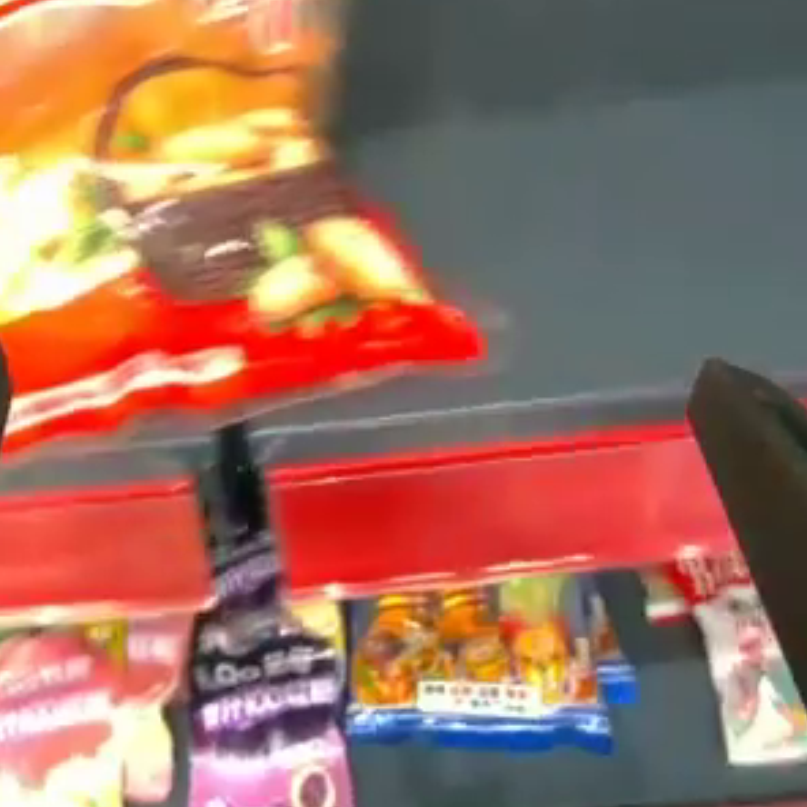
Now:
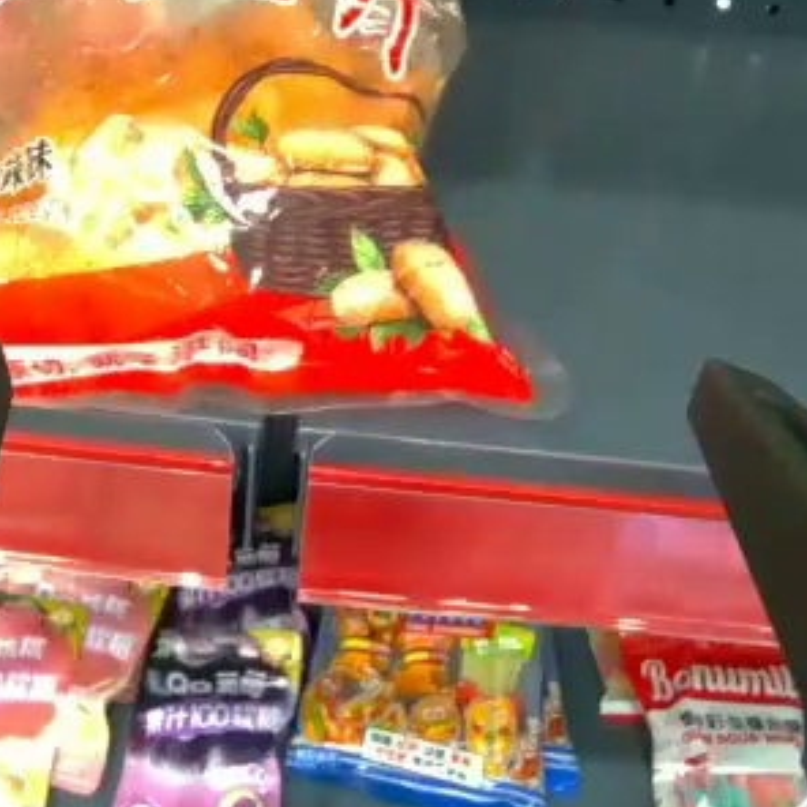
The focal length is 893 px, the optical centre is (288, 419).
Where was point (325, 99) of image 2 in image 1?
[207, 91]
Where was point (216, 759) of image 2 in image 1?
[279, 741]
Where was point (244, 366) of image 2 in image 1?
[183, 383]
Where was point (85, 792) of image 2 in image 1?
[158, 798]
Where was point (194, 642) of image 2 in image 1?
[235, 630]
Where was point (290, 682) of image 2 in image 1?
[336, 651]
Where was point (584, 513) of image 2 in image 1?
[558, 460]
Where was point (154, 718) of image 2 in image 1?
[210, 713]
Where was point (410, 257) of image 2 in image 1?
[326, 237]
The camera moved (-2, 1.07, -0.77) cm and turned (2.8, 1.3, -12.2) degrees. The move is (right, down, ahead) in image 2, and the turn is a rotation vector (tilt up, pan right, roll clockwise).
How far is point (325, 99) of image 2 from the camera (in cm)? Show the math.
Same point in image 1: (207, 91)
Lens distortion: small
With the camera's turn undone = (207, 91) rotated by (-2.8, -1.3, 12.2) degrees = (254, 127)
Parallax in x = 254 − 325 = -71 px
Pixels from centre = 254 − 288 = -34 px
Depth = (focal length × move right − pixels from centre × move ahead) / parallax = (893 × (-2) − (-34) × (-0.77)) / (-71) = (-1786 − 26.18) / (-71) = -1812.18 / (-71) = 25.5 cm
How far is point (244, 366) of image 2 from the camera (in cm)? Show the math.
Same point in image 1: (183, 383)
Lens distortion: small
With the camera's turn undone = (183, 383) rotated by (-2.8, -1.3, 12.2) degrees = (168, 403)
Parallax in x = 168 − 244 = -76 px
Pixels from centre = 168 − 288 = -120 px
Depth = (focal length × move right − pixels from centre × move ahead) / parallax = (893 × (-2) − (-120) × (-0.77)) / (-76) = (-1786 − 92.4) / (-76) = -1878.4 / (-76) = 24.7 cm
